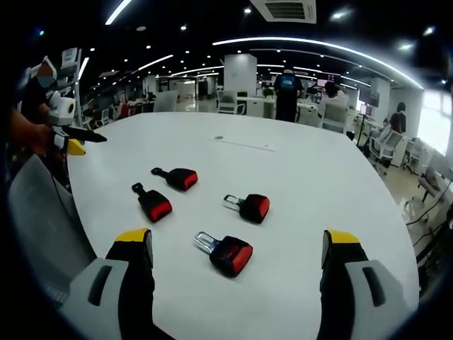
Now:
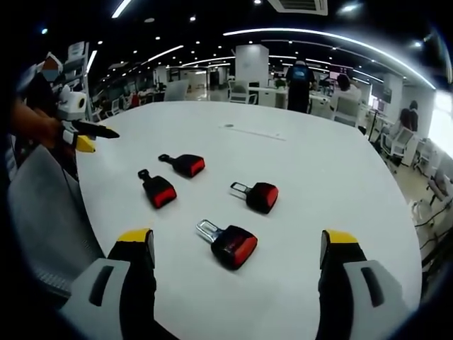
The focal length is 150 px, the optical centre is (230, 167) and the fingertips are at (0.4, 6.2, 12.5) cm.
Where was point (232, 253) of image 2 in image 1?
[229, 262]
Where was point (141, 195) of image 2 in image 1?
[136, 209]
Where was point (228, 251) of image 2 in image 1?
[226, 260]
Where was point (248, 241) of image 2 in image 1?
[244, 250]
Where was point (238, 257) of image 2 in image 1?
[235, 265]
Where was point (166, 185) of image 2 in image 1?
[161, 198]
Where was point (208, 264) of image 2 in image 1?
[206, 273]
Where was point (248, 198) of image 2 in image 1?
[241, 209]
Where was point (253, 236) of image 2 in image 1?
[248, 245]
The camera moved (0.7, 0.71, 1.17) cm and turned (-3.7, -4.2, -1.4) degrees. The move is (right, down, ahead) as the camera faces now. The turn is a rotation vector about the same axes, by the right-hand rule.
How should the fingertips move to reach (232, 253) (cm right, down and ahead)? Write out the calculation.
Match in image 1: (229, 262)
Lens distortion: too large to triangulate
Depth by eye ≈ 16.2 cm
Right of the camera ≈ 0.2 cm
Down from the camera ≈ 10.6 cm
Offset = (right, down, depth) − fingertips = (0.2, 10.6, 16.2) − (0.4, 6.2, 12.5) = (-0.2, 4.4, 3.7) cm
Between the fingers? no
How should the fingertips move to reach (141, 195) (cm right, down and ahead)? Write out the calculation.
Match in image 1: (136, 209)
Lens distortion: too large to triangulate
Depth by eye ≈ 28.1 cm
Right of the camera ≈ -19.5 cm
Down from the camera ≈ 6.3 cm
Offset = (right, down, depth) − fingertips = (-19.5, 6.3, 28.1) − (0.4, 6.2, 12.5) = (-19.9, 0.1, 15.6) cm
Between the fingers? no
